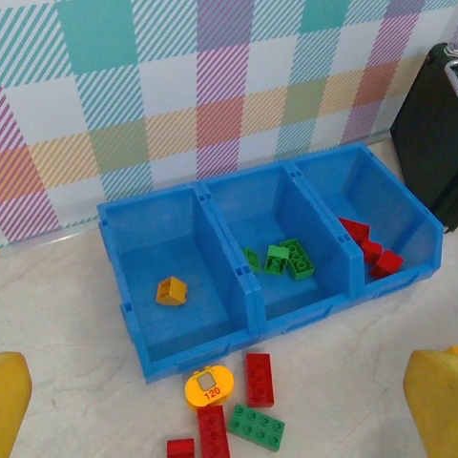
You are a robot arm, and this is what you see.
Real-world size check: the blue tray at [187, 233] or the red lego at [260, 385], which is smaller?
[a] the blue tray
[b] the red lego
b
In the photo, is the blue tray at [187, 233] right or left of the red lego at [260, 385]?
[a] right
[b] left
b
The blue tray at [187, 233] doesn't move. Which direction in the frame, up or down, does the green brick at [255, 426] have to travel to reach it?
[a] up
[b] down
a
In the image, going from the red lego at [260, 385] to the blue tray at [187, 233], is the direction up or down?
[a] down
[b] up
b
